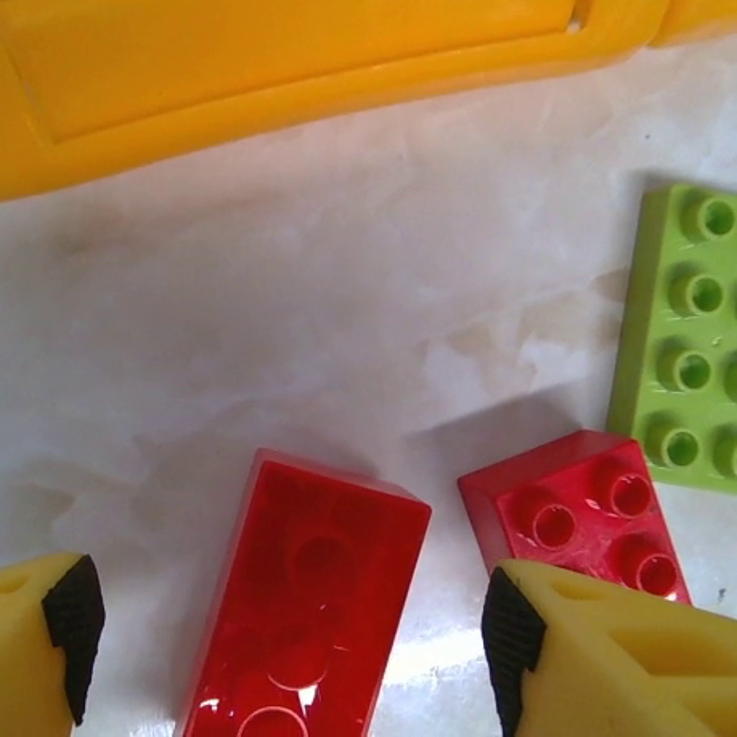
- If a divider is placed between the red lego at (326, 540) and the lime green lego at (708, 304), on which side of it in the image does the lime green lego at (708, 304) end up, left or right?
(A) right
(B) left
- A
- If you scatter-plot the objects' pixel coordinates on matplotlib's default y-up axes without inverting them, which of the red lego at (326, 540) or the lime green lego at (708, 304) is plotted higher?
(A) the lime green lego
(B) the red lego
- B
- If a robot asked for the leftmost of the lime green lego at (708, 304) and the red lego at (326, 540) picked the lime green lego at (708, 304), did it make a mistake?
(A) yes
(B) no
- A
